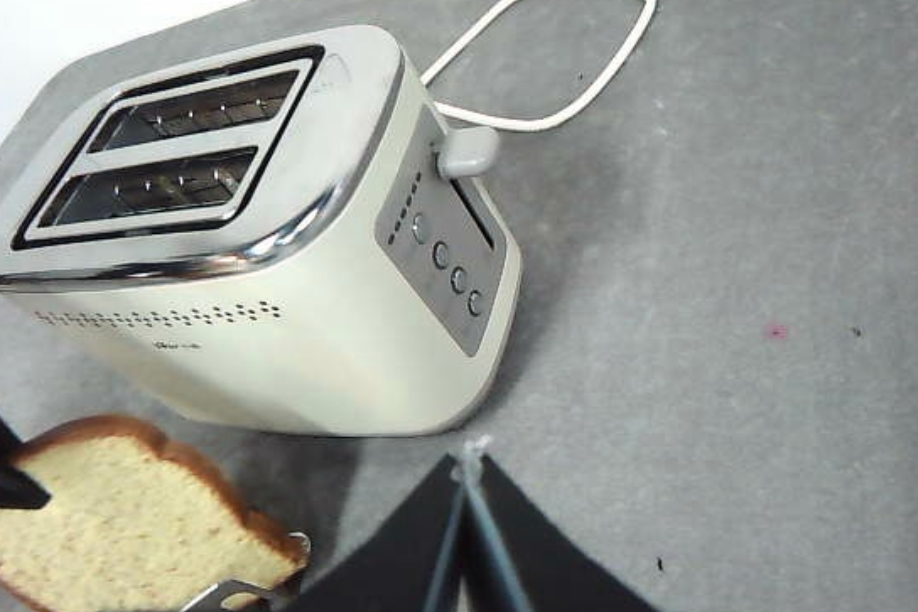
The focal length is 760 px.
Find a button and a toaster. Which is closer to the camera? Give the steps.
Button: pixel (466, 150), depth ≈ 36.0 cm
Toaster: pixel (262, 275), depth ≈ 31.5 cm
Comparison: 31.5 < 36.0
Closer to the camera: toaster
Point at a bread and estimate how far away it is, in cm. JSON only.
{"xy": [117, 525], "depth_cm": 34.1}
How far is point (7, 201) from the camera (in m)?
0.436
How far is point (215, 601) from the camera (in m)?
0.374
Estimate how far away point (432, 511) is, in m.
0.104
